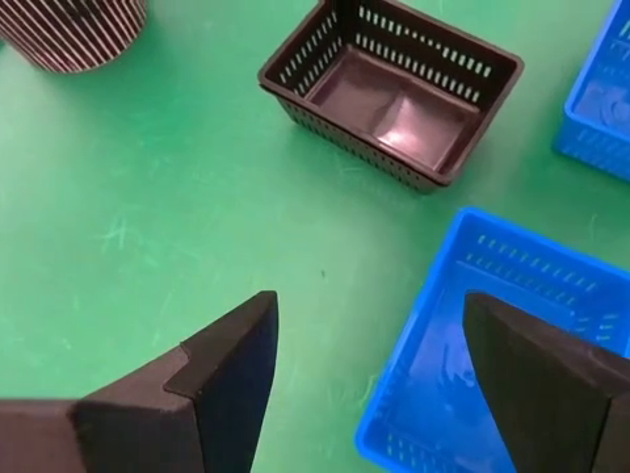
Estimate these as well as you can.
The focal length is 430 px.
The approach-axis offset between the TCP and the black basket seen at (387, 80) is two hundred eighty-four millimetres.
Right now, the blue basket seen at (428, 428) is one hundred ninety-seven millimetres from the gripper tips.
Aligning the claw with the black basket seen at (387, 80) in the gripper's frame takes thirty-six millimetres right and sixty millimetres up.
